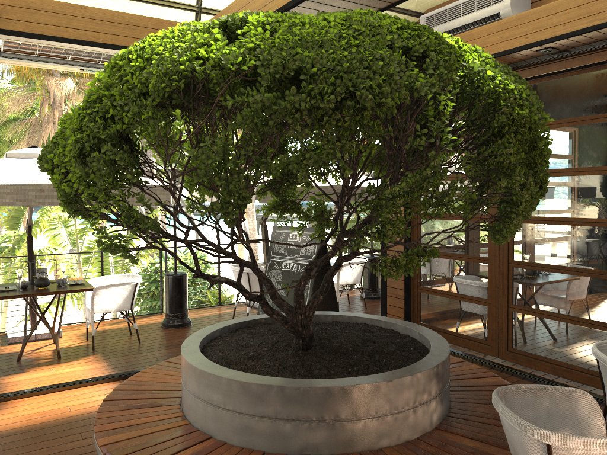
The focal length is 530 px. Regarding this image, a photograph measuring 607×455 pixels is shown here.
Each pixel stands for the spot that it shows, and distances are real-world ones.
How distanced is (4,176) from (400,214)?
14.1 ft

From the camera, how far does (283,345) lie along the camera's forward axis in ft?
10.3

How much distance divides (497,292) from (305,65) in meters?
4.33

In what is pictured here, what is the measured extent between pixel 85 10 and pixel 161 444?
134 inches

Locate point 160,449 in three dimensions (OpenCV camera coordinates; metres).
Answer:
(-0.69, 1.11, 2.52)

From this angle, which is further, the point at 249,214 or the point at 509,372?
the point at 249,214

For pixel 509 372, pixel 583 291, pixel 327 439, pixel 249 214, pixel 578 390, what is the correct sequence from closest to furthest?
pixel 327 439 < pixel 578 390 < pixel 583 291 < pixel 509 372 < pixel 249 214

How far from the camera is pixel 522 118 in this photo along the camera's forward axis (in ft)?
7.69

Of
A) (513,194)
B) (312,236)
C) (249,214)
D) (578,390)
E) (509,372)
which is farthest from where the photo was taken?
(249,214)

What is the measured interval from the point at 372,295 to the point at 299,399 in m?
6.42

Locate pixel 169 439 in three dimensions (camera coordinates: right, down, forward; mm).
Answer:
(-670, 1111, 2625)

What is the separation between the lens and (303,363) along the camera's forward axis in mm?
2849

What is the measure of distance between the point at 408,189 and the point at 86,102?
4.53 feet

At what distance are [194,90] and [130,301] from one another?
4.62m

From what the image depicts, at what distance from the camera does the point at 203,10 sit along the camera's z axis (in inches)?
190

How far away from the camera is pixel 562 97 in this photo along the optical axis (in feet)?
15.8

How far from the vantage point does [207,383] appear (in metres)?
2.68

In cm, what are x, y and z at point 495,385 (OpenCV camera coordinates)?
(122, 107, 334)

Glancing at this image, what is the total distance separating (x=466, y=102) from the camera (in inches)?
89.1

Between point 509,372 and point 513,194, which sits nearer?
point 513,194

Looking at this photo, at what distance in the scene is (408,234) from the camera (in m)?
2.04

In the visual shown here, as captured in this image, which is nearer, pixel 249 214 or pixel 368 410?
pixel 368 410

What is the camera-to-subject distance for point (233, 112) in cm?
236
